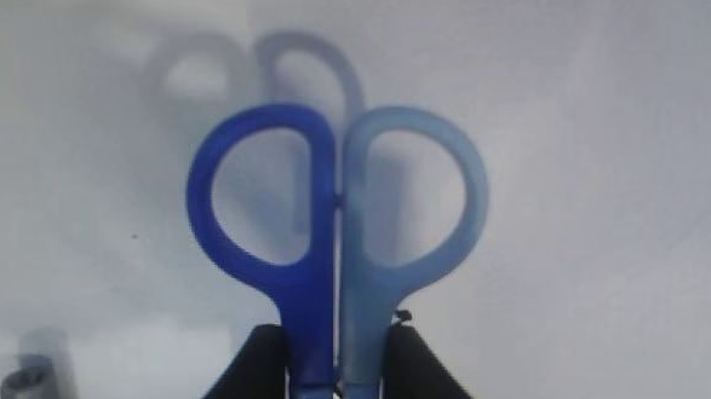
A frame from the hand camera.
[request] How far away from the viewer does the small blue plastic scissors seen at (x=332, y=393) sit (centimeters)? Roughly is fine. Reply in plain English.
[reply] It's about 12 centimeters away.
